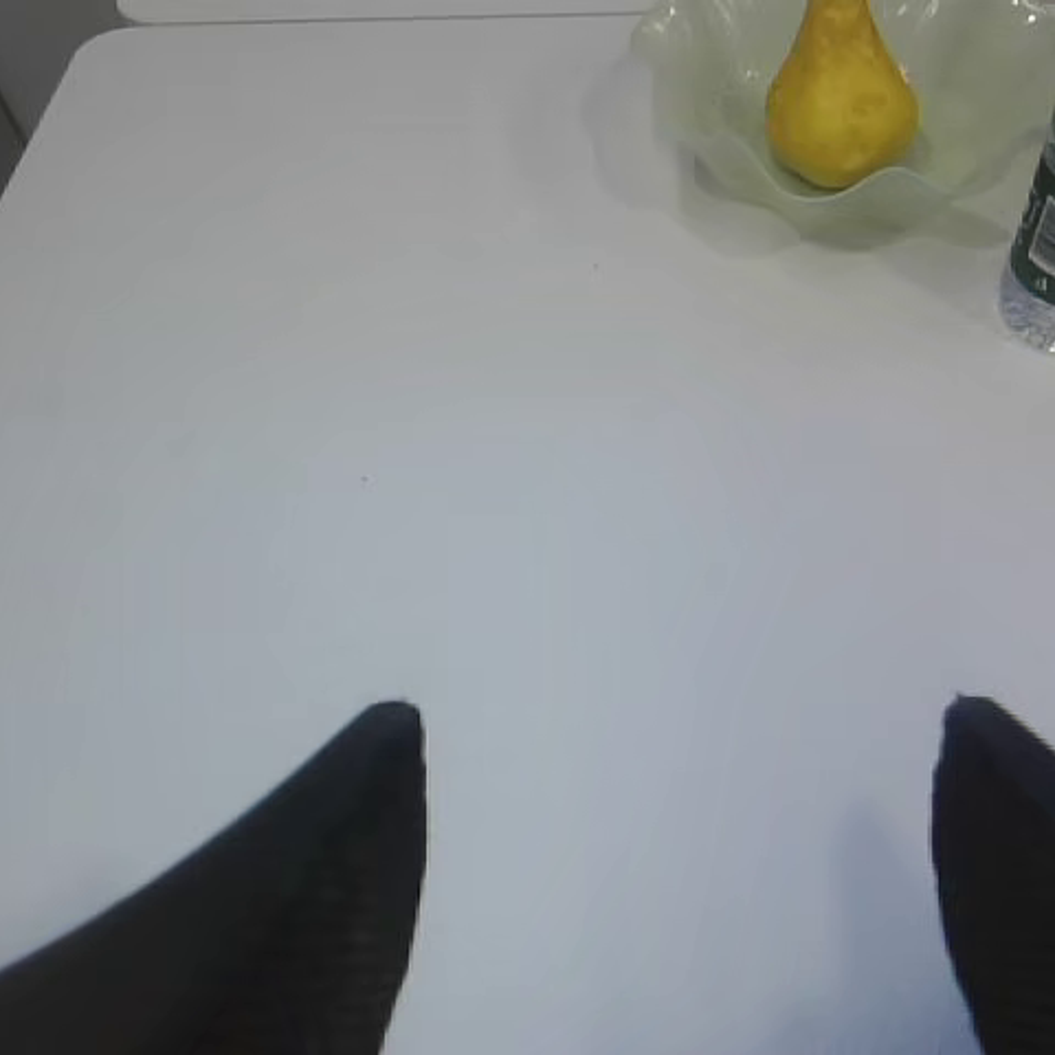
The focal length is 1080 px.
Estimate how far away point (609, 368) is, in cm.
47.7
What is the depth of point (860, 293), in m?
0.507
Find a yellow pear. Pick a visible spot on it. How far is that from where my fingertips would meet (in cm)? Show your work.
Where the fingertips would meet: at (679, 776), depth ≈ 12.0 cm
Yellow pear: at (842, 104), depth ≈ 50.9 cm
Forward = object depth - fingertip depth = 50.9 - 12.0 = 38.9 cm
Right of the fingertips ≈ 8.4 cm
Down from the fingertips ≈ -21.3 cm
Distance = √(forward² + right² + down²) = √(38.9² + 8.4² + (-21.3)²) = 45.1 cm
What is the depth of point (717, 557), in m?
0.413
